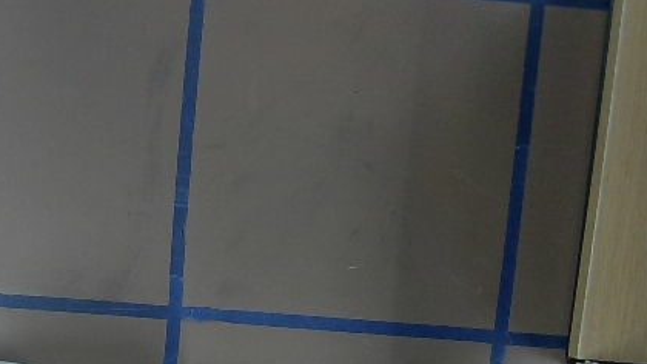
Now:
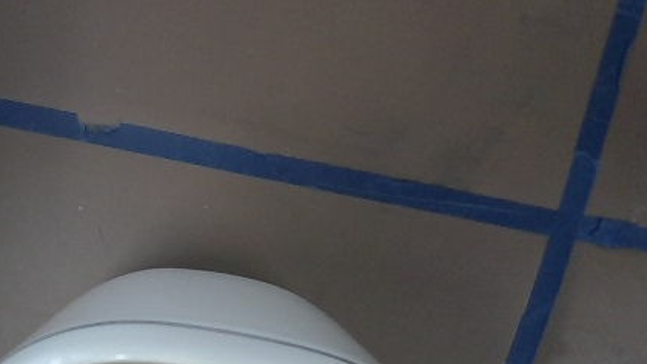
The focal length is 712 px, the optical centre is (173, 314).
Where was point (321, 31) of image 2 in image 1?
[29, 231]
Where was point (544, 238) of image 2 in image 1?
[165, 321]
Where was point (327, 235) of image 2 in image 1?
[51, 333]
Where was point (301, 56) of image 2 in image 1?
[21, 244]
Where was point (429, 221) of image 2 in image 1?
[103, 319]
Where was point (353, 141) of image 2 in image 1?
[55, 283]
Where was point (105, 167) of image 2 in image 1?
out of view
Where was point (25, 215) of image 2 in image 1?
out of view
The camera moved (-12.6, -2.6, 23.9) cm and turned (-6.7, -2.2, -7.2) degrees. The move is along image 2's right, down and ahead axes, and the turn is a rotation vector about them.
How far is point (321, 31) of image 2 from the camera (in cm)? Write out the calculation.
Match in image 1: (29, 231)
Lens distortion: small
With the camera's turn undone = (29, 231) rotated by (6.7, 2.2, 7.2) degrees = (71, 130)
Shift in x = 71 - 321 = -250 px
Pixels from centre = 71 - 173 = -102 px
Depth = (focal length × move right - pixels from centre × move ahead) / shift = (712 × (-12.6) - (-102) × 23.9) / (-250) = (-8971.2 - (-2437.8)) / (-250) = -6533.4 / (-250) = 26.1 cm
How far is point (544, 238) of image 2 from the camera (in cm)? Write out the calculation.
Match in image 1: (165, 321)
Lens distortion: small
With the camera's turn undone = (165, 321) rotated by (6.7, 2.2, 7.2) degrees = (197, 238)
Shift in x = 197 - 544 = -347 px
Pixels from centre = 197 - 173 = 24 px
Depth = (focal length × move right - pixels from centre × move ahead) / shift = (712 × (-12.6) - 24 × 23.9) / (-347) = (-8971.2 - 573.6) / (-347) = -9544.8 / (-347) = 27.5 cm
